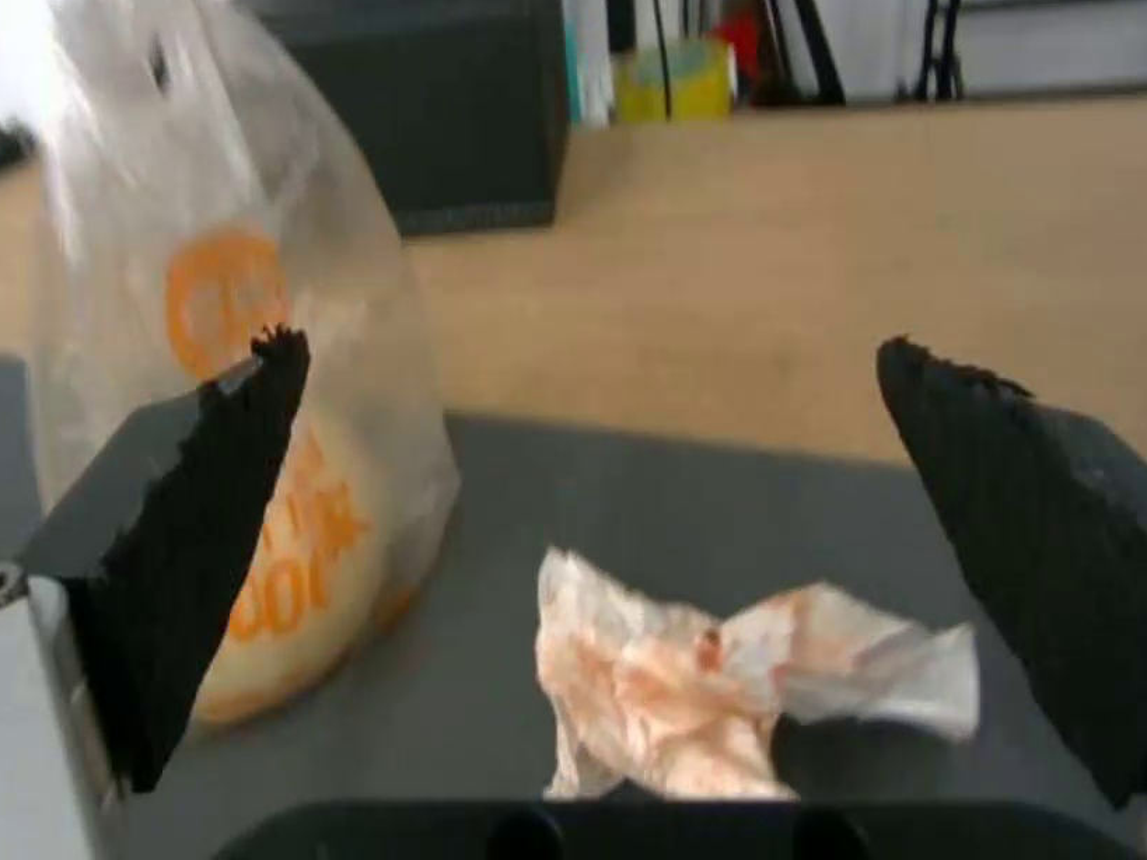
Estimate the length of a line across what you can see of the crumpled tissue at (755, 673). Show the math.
True size ~ 10.0 cm
Edges: (537, 673), (979, 673)
Size in the image = 979 - 537 = 442 px
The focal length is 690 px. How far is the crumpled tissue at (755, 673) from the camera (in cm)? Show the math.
Distance from the camera = focal length * true size / size in the image = 690 * 10.0 / 442 = 15.6 cm
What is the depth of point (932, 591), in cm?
19.0
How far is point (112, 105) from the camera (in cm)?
13.5
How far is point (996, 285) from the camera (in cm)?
28.7
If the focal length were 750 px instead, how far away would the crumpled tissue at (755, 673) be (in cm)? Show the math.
Distance from the camera = focal length * true size / size in the image = 750 * 10.0 / 442 = 17.0 cm
